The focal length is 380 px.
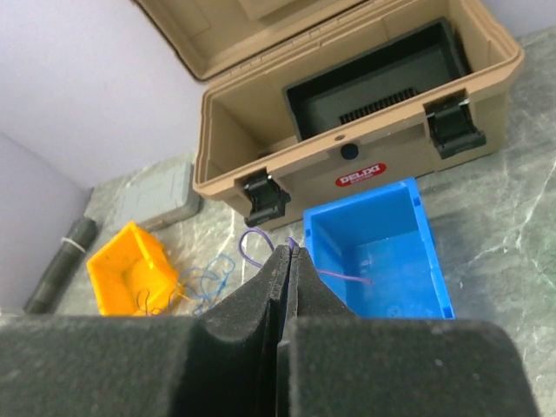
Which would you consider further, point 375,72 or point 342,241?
point 375,72

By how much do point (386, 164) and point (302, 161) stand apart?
13.6 centimetres

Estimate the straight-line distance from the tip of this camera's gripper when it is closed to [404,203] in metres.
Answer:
0.37

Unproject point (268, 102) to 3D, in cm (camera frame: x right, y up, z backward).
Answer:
(-1.7, 19.0, -68.1)

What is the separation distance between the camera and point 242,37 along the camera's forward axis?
25.44 inches

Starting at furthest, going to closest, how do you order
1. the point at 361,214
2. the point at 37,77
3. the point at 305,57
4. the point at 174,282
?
1. the point at 37,77
2. the point at 174,282
3. the point at 305,57
4. the point at 361,214

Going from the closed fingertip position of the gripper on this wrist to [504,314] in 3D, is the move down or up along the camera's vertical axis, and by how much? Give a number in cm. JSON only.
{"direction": "down", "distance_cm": 10.8}

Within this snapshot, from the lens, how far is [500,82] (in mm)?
394

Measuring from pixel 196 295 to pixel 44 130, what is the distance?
0.56 m

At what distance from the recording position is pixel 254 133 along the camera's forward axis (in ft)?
2.41

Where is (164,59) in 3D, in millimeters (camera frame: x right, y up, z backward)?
(-213, 281, -724)

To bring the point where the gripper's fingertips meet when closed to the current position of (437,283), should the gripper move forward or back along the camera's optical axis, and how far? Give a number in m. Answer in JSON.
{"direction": "forward", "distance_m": 0.229}

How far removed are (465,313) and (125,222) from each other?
0.66 metres

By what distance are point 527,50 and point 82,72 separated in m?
0.82

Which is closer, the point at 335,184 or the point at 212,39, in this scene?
the point at 335,184

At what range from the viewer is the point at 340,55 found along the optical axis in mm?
609

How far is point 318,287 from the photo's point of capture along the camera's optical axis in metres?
0.10

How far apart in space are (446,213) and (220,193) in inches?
12.73

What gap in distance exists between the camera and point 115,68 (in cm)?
74.6

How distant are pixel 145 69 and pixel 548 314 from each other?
0.77 metres

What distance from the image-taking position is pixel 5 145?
914 millimetres

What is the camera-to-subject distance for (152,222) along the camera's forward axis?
79.0cm

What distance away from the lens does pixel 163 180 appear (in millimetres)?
819

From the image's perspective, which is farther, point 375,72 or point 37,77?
point 37,77

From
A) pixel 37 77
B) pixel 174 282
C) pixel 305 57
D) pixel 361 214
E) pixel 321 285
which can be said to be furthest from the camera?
pixel 37 77

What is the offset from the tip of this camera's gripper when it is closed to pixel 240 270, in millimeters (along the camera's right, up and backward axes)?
(-69, -89, -508)

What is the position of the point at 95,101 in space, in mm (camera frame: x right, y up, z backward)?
(-384, 226, -818)
